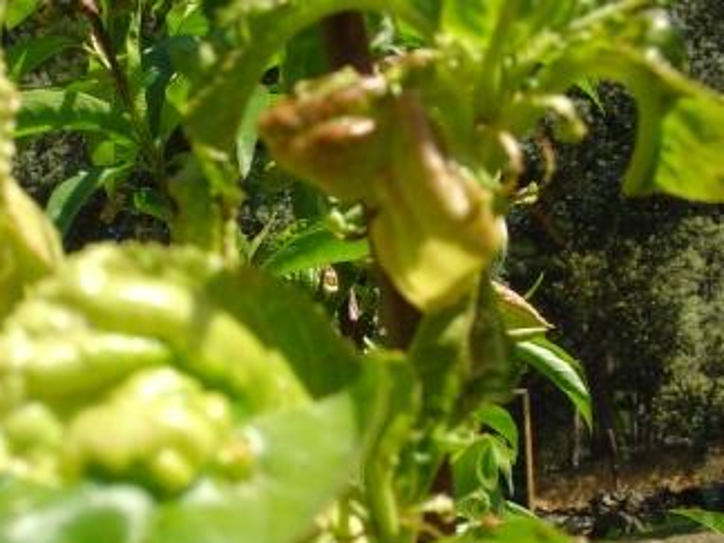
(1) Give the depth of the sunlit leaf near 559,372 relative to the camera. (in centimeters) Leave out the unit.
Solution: 96.7
